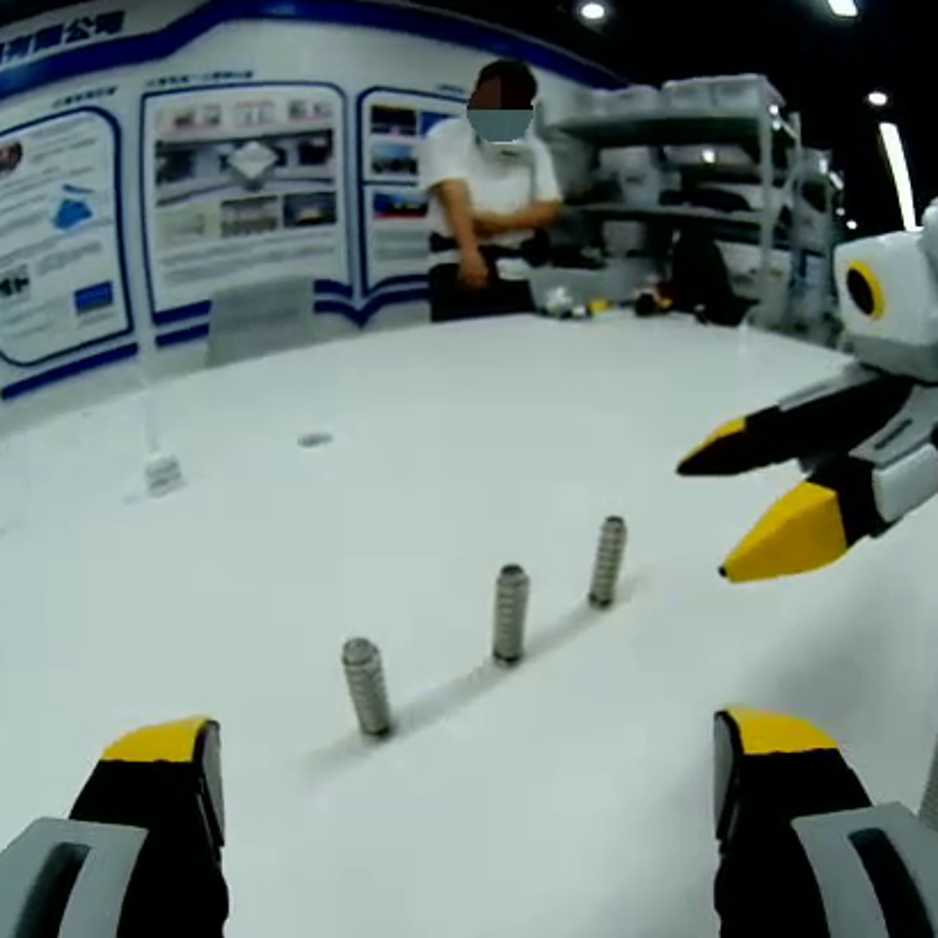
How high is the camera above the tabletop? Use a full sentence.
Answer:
The camera is 7.7 inches above the tabletop.
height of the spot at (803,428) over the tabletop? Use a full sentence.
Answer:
Measured up from the tabletop, the spot at (803,428) is at 4.9 inches.
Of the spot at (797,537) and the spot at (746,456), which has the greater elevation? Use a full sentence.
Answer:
Of the spot at (797,537) and the spot at (746,456), the spot at (797,537) is higher.
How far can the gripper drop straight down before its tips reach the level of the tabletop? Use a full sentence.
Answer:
To bring its tips level with the tabletop, the hand must descend 3.5 inches.
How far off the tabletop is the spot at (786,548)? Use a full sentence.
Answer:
Measured up from the tabletop, the spot at (786,548) is at 4.7 inches.
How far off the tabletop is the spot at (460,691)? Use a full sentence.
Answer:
The spot at (460,691) is 0.0 inches above the tabletop.
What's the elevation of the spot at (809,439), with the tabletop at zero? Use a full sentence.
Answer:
Measured up from the tabletop, the spot at (809,439) is at 4.7 inches.
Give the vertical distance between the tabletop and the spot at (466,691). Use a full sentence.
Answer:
Relative to the tabletop, the height of the spot at (466,691) is 0.0 inches.
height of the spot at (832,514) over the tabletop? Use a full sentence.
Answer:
Relative to the tabletop, the height of the spot at (832,514) is 5.2 inches.
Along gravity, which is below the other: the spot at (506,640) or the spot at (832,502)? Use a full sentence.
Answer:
Of the spot at (506,640) and the spot at (832,502), the spot at (506,640) is lower.
